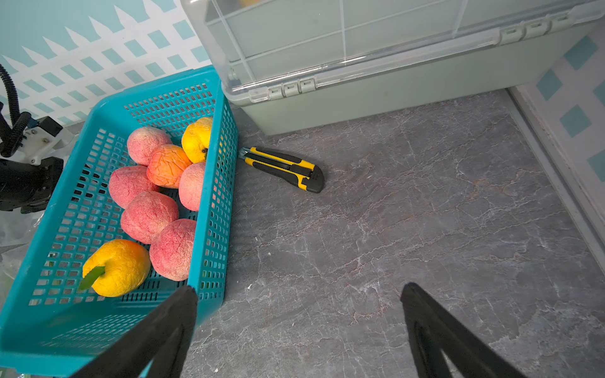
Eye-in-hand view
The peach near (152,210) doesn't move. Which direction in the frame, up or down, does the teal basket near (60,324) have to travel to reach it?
up
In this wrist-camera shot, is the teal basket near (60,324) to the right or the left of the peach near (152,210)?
left
